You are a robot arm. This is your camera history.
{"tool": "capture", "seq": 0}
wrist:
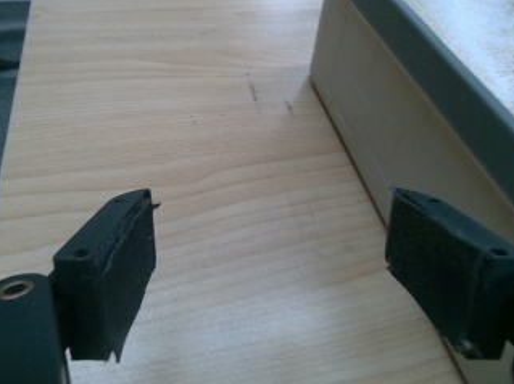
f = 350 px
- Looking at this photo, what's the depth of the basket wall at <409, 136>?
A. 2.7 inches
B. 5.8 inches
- B
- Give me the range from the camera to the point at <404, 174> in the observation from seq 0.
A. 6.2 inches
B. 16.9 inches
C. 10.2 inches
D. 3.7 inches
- A
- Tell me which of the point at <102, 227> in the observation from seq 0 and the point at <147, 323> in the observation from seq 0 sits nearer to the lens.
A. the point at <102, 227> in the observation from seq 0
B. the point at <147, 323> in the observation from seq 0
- A
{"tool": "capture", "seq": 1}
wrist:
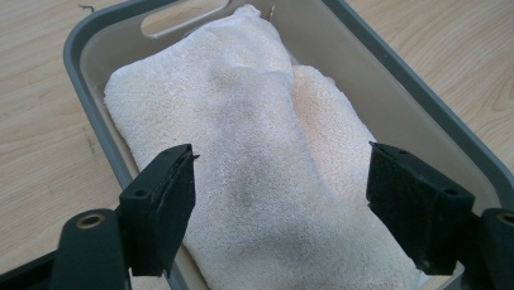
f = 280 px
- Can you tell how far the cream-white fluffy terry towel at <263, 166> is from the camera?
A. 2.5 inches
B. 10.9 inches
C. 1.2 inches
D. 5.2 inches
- D
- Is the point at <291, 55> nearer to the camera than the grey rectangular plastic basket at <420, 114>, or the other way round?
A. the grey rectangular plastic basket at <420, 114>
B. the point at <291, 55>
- A
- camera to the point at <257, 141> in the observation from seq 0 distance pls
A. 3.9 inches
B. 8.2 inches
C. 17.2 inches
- B
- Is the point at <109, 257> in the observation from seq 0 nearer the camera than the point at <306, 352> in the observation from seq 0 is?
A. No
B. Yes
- B
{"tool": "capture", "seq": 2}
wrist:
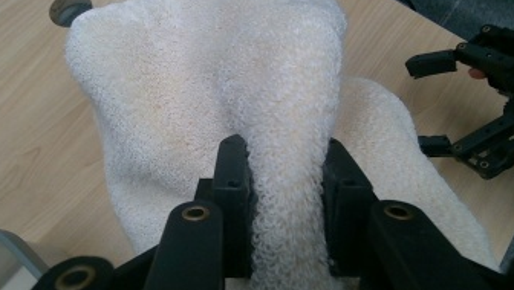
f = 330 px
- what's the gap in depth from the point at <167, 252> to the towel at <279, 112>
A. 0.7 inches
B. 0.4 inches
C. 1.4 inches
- C
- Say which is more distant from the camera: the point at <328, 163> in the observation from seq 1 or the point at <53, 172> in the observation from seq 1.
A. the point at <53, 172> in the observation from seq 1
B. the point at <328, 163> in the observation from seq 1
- A
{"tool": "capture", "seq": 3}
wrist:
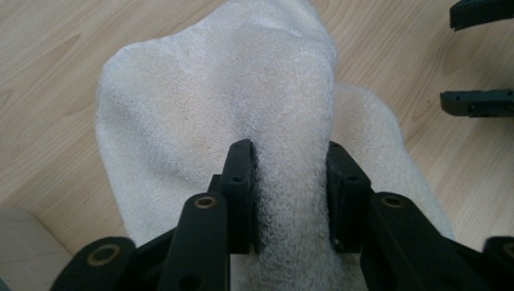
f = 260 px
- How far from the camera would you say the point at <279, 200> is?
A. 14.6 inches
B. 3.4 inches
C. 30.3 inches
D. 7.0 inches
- B
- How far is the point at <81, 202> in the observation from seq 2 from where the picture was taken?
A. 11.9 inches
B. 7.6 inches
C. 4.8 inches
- A
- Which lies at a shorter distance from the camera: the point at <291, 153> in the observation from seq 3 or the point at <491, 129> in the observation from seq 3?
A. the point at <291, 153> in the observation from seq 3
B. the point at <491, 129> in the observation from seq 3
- A
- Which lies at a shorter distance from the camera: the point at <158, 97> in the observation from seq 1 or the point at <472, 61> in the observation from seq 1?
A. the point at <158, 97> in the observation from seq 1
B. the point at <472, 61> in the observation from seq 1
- A
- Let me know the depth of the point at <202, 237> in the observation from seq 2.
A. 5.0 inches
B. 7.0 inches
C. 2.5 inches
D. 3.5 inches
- C
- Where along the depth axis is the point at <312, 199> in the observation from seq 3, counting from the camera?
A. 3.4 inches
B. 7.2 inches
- A
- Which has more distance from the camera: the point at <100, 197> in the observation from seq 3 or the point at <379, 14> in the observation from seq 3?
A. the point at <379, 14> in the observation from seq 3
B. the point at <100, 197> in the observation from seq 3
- A
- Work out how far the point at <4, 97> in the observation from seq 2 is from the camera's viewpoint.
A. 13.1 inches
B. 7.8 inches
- A
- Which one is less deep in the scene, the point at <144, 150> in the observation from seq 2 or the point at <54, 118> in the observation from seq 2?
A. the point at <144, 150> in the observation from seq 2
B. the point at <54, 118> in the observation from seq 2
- A
